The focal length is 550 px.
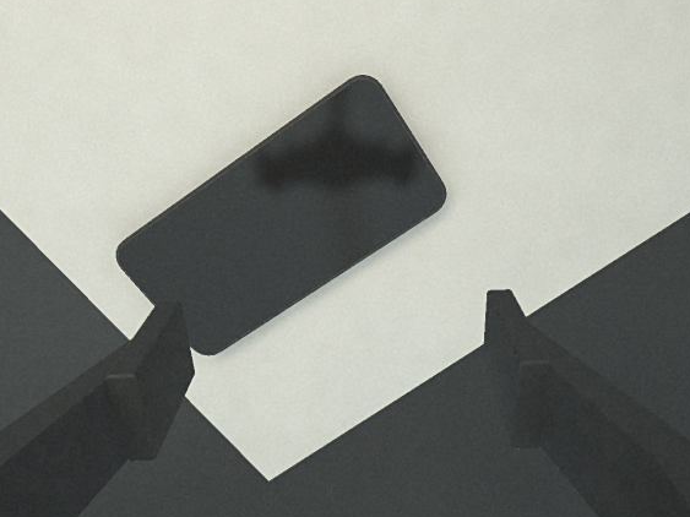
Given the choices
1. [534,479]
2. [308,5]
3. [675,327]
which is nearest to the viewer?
[308,5]

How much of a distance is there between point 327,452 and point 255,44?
230 mm

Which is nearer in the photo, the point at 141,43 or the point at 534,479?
the point at 141,43

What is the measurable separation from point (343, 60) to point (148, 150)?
104 mm

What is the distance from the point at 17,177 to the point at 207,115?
99 millimetres

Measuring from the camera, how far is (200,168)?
10.81 inches

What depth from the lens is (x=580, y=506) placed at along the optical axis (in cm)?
34.7

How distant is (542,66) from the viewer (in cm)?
25.9

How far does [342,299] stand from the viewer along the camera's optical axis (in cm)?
29.8

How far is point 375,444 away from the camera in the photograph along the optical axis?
0.330 m

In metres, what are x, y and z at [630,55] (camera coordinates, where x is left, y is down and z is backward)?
(-0.136, -0.096, -0.258)

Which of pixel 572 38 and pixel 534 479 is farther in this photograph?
pixel 534 479

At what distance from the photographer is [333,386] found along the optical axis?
315 mm

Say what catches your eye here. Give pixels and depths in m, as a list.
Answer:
- phone (286, 216): 0.274 m

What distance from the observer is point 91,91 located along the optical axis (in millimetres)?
263

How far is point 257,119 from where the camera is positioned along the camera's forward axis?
0.267m

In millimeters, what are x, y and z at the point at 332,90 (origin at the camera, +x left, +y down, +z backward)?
(6, -80, -263)

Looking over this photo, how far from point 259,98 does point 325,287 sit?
0.101m
